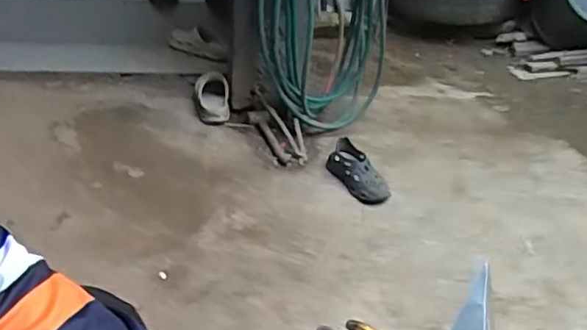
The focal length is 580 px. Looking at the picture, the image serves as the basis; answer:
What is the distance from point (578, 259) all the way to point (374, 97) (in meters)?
1.13

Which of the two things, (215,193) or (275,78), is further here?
(275,78)

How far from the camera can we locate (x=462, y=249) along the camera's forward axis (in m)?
1.55

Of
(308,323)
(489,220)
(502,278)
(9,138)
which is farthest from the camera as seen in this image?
(9,138)

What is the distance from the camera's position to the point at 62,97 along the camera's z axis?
6.779 feet

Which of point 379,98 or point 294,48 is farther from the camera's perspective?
point 379,98

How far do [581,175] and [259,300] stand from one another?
4.290 ft

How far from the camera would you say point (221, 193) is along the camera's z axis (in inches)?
66.38

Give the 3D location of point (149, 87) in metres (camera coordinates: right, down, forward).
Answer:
(-0.522, -0.285, 2.178)

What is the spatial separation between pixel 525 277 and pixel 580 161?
872 mm

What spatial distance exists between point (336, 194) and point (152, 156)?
0.57m

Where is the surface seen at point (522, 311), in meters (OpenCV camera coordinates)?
(0.532, 0.342, 1.323)

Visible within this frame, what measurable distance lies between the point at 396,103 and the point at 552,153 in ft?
2.18

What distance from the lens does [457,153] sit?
6.909 ft

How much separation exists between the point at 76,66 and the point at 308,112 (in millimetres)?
1011

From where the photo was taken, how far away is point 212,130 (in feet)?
6.48

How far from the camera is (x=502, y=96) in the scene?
8.906 feet

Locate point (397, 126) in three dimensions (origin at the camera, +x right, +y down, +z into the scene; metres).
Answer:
(0.419, -0.154, 2.331)

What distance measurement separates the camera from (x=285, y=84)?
6.662 feet

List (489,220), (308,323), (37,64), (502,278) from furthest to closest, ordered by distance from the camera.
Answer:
1. (37,64)
2. (489,220)
3. (502,278)
4. (308,323)

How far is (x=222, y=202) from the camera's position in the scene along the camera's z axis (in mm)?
1649

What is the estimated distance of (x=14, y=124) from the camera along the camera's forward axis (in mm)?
1872

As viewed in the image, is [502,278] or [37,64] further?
[37,64]
